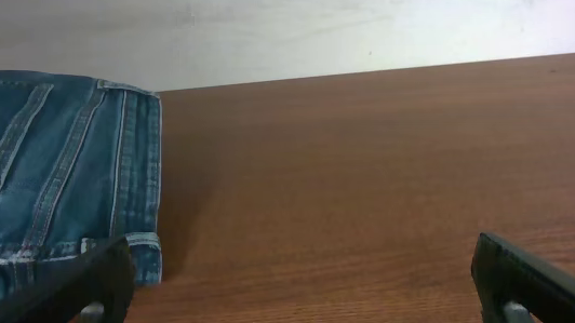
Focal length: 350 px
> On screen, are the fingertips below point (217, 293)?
no
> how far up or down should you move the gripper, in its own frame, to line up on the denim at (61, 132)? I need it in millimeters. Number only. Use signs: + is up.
-56
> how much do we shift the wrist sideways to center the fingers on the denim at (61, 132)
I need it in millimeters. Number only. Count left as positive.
202
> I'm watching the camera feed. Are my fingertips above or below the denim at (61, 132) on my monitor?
below
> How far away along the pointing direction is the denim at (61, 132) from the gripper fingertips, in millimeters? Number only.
185
